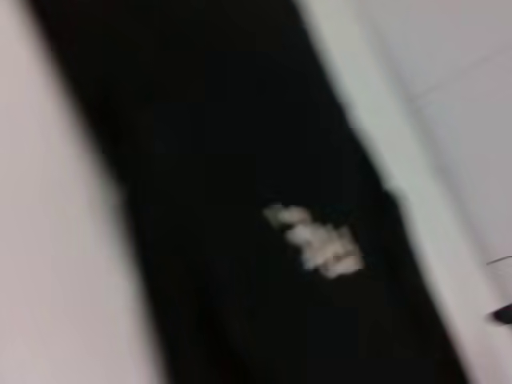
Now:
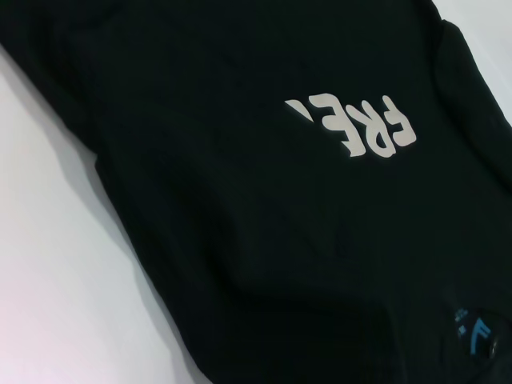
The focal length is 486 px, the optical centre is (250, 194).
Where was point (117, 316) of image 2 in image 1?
[95, 328]
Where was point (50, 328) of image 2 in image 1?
[44, 318]
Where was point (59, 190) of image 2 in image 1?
[78, 212]
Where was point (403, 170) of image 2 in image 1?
[332, 292]
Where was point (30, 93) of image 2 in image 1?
[75, 132]
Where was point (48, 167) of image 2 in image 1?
[74, 192]
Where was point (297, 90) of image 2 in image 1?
[266, 201]
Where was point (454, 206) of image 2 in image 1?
[365, 335]
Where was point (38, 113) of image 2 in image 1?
[77, 149]
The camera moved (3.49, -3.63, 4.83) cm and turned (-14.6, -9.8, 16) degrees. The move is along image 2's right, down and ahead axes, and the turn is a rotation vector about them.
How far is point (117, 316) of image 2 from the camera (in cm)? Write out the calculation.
Match in image 1: (95, 328)
Lens distortion: small
Without the rotation = (95, 328) rotated by (14.6, 9.8, -16) degrees = (209, 223)
Disparity in y = 223 - 316 = -93 px
Pixels from centre = 223 - 194 = 29 px
Depth = (focal length × move down - pixels from centre × move ahead) / disparity = (486 × (-3.63) - 29 × 4.83) / (-93) = (-1764.18 - 140.07) / (-93) = -1904.25 / (-93) = 20.5 cm
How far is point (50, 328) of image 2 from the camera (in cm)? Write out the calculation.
Match in image 1: (44, 318)
Lens distortion: small
Without the rotation = (44, 318) rotated by (14.6, 9.8, -16) degrees = (163, 226)
Disparity in x = 163 - 50 = 113 px
Pixels from centre = 163 - 250 = -87 px
Depth = (focal length × move right - pixels from centre × move ahead) / disparity = (486 × 3.49 - (-87) × 4.83) / 113 = (1696.14 - (-420.21)) / 113 = 2116.35 / 113 = 18.7 cm
